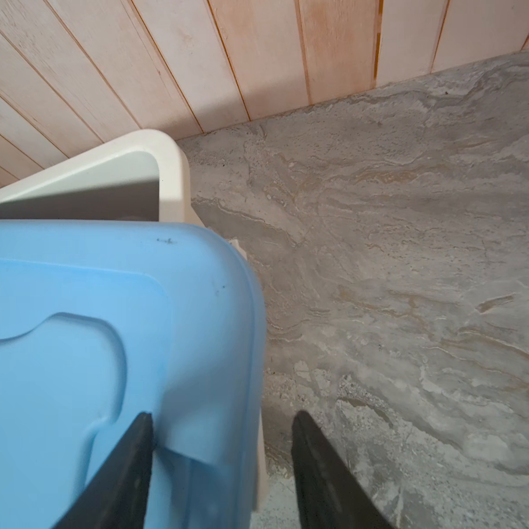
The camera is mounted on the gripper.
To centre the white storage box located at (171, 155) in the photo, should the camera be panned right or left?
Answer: Left.
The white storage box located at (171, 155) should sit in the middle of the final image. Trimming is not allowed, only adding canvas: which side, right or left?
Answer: Left.
